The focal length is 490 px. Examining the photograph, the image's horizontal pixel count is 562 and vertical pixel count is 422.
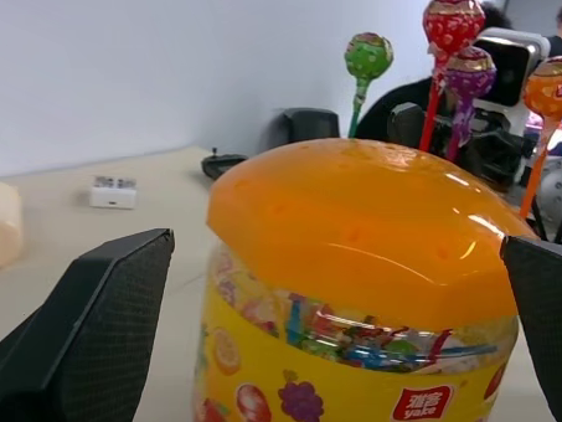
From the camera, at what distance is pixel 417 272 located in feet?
0.402

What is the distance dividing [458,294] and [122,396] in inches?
3.36

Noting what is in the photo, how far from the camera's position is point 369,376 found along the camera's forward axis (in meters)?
0.131

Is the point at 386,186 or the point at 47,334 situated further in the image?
the point at 386,186

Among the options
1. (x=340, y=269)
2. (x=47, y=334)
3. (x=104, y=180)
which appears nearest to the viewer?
(x=47, y=334)

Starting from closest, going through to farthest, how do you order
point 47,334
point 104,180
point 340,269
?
point 47,334 → point 340,269 → point 104,180

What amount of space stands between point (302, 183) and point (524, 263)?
70 mm

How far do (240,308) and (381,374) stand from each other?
0.046m

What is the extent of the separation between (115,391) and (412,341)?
0.082 metres

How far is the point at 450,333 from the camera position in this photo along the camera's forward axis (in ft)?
0.435

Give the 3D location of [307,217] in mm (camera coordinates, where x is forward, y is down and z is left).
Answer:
(135, 2, -7)

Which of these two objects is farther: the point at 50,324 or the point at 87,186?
the point at 87,186

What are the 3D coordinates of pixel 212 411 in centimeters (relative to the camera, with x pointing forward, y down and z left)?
(16.6, 6.8, 2.3)

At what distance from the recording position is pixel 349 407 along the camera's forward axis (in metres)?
0.134

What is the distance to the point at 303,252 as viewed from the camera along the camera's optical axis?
0.131 metres

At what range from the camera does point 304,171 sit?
15.5 centimetres

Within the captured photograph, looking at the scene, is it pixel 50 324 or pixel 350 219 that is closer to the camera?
pixel 50 324

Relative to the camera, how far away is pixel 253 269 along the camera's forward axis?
0.142 metres

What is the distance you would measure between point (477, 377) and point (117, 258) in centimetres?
11.3

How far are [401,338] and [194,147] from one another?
2.902ft

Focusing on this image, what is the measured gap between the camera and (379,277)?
0.408ft

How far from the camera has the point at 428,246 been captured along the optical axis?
0.127 m

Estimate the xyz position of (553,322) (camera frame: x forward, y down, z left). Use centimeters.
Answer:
(8.1, 1.9, -4.6)
